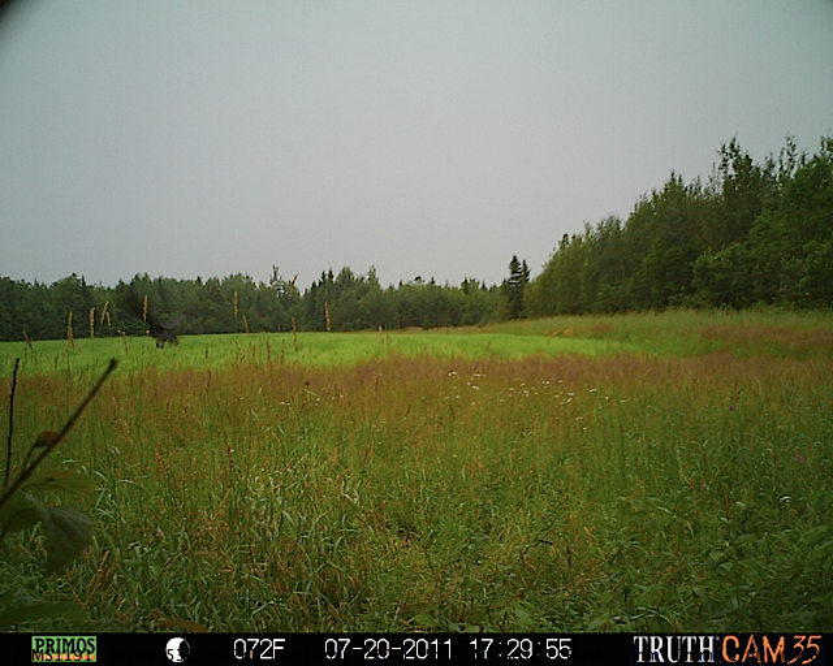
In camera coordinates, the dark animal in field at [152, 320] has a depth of 449.0 cm.
